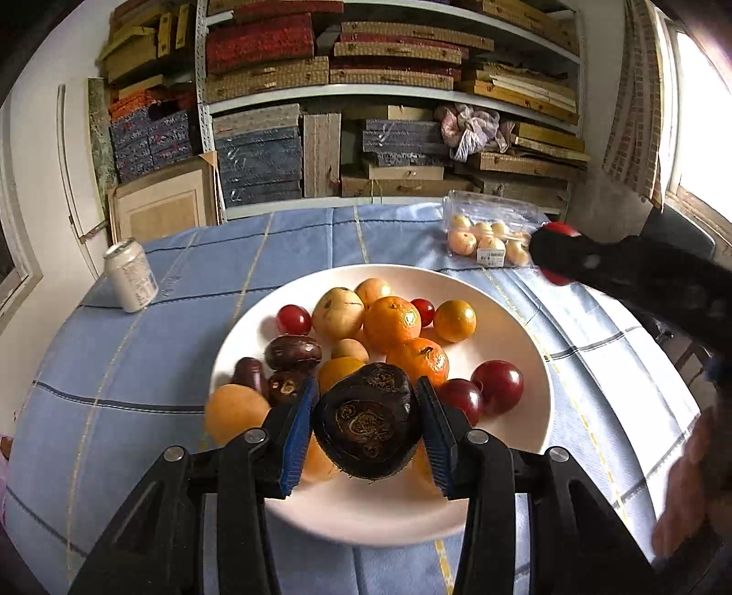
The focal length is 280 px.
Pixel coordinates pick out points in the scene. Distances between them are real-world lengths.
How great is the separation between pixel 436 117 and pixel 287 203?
2.700 feet

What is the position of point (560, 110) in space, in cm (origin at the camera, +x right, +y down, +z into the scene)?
(98.0, -102.2, 89.9)

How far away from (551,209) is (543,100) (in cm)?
60.2

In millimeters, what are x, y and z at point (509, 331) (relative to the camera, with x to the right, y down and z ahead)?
(128, 18, 232)

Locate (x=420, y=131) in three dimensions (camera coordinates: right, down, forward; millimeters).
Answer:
(234, -801, 1050)

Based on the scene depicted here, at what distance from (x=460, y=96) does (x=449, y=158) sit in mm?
316

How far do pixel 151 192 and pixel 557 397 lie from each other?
4.849 feet

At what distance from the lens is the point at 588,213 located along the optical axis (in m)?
1.158

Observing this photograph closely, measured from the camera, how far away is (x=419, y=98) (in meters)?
1.030

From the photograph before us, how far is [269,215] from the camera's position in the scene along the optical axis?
1.626 ft

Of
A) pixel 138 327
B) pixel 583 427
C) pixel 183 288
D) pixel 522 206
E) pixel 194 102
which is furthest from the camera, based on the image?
pixel 194 102

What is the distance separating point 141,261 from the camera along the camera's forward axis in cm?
27.7

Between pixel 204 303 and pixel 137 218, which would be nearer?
pixel 204 303

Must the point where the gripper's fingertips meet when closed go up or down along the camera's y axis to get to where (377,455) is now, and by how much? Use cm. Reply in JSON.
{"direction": "down", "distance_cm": 1.9}

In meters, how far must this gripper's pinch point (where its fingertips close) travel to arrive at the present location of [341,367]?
0.055

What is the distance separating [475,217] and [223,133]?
1154 mm

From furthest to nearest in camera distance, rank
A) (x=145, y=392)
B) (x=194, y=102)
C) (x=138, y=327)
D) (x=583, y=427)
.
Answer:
1. (x=194, y=102)
2. (x=138, y=327)
3. (x=145, y=392)
4. (x=583, y=427)

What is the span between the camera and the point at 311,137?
1037 mm

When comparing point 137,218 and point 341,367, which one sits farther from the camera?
point 137,218

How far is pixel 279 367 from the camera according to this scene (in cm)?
19.4

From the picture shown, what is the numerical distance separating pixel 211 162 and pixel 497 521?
1.322m

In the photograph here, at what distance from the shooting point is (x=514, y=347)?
0.221 metres

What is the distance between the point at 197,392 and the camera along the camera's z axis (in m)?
0.208

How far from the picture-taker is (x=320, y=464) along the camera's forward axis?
0.136m

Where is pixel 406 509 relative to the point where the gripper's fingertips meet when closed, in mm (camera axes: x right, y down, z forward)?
(23, 81, 4)

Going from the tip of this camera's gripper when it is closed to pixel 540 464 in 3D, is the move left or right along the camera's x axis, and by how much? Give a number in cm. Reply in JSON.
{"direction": "right", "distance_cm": 5.4}

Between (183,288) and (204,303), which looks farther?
(183,288)
